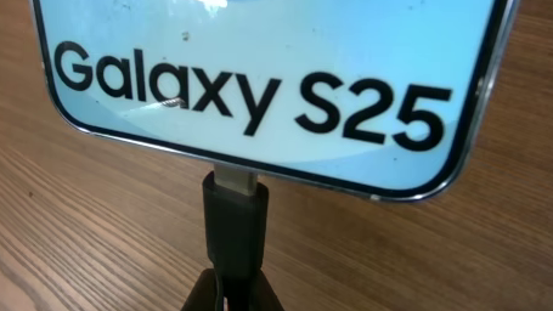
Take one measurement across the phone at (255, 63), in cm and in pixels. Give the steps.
Real span ~ 6.9 cm
Edge pixels: (44, 63), (498, 63)
Span in pixels = 498 - 44 = 454 px
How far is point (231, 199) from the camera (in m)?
0.079
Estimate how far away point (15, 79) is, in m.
0.457
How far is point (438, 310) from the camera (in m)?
0.274
